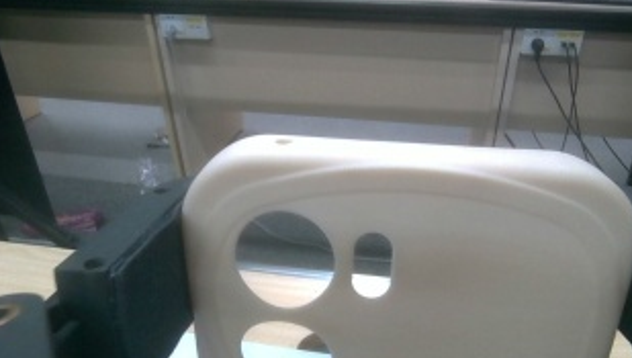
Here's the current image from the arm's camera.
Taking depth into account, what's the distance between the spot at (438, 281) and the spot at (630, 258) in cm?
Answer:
3.2
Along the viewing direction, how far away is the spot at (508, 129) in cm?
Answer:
146.3
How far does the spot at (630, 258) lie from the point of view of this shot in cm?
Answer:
7.1
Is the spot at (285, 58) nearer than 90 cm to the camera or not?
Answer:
no
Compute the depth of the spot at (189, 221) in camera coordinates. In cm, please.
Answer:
8.2
